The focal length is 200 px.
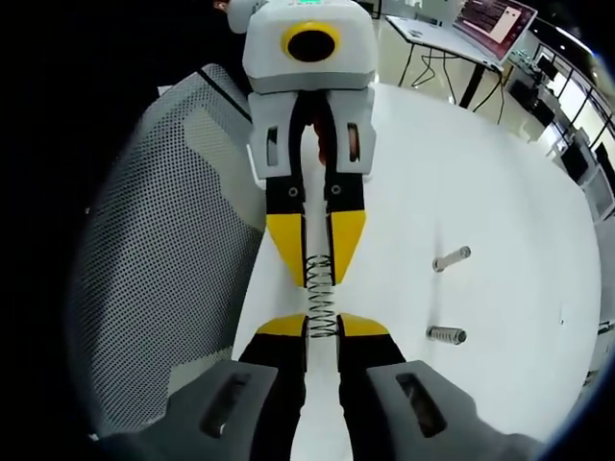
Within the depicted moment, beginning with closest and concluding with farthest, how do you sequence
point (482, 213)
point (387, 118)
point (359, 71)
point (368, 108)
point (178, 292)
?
point (359, 71), point (368, 108), point (178, 292), point (482, 213), point (387, 118)

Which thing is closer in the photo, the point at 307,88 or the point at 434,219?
the point at 307,88

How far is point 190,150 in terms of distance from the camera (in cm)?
16.5

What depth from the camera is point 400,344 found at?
6.81 inches

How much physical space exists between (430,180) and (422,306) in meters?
0.174

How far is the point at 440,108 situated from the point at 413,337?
44.7cm

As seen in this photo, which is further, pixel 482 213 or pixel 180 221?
pixel 482 213

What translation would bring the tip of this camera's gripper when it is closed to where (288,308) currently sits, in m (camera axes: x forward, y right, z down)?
(0.070, -0.031, 0.021)

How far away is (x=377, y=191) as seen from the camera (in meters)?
0.246

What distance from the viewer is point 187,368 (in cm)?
15.8

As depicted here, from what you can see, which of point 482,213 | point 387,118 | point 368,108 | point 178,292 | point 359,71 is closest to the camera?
point 359,71

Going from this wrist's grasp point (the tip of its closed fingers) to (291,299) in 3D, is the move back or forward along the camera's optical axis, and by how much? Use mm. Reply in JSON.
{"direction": "forward", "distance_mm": 74}

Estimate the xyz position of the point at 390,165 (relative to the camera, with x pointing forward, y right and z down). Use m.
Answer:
(0.263, 0.105, -0.087)

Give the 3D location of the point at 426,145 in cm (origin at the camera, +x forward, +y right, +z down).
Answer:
(28.0, 18.2, -13.5)

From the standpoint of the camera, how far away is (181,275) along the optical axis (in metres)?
0.168

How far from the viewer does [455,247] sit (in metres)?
0.211

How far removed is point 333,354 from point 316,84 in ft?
0.743

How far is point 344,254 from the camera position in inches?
4.69

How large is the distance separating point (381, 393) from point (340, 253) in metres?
0.084

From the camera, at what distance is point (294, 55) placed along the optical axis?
0.244 feet

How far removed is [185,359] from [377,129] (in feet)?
1.374

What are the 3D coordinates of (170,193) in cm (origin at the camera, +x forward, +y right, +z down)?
(15.5, -13.6, -3.2)

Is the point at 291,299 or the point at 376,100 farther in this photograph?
the point at 376,100

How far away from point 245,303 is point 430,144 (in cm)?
35.7

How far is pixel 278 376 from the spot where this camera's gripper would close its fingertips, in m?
0.074

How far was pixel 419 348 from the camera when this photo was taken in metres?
0.168

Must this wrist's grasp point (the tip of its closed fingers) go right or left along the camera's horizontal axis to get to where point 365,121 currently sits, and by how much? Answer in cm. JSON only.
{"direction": "right", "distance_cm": 2.8}
